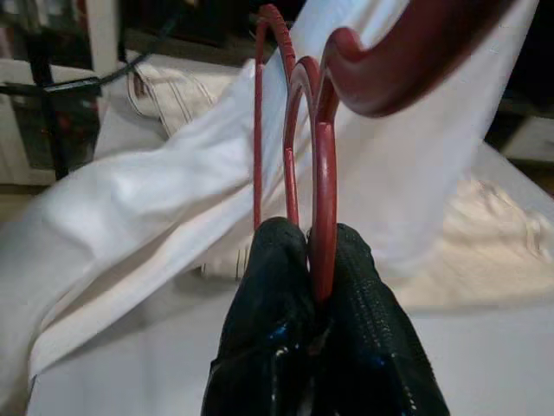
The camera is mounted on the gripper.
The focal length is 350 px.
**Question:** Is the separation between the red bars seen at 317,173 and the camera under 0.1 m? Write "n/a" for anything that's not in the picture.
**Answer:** yes

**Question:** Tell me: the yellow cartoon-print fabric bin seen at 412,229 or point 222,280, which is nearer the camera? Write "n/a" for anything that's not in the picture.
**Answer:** n/a

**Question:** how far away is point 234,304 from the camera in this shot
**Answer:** 0.068 m

